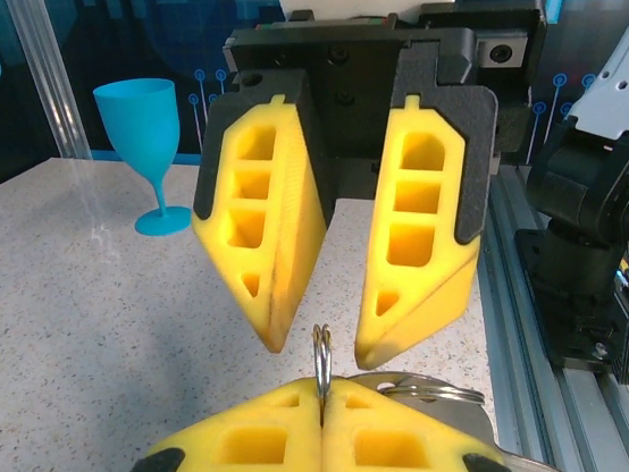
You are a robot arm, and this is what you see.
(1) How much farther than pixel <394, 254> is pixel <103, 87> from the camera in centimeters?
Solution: 37.2 cm
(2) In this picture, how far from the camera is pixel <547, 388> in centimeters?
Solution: 31.9 cm
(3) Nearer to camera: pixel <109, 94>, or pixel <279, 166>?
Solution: pixel <279, 166>
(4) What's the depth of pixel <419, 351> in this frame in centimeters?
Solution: 35.5 cm
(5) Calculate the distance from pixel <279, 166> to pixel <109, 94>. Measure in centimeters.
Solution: 45.0 cm
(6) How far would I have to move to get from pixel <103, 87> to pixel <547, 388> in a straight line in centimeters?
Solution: 51.2 cm
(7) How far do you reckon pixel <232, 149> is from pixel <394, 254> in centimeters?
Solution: 5.2 cm
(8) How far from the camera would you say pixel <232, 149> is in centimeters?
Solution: 12.0 cm
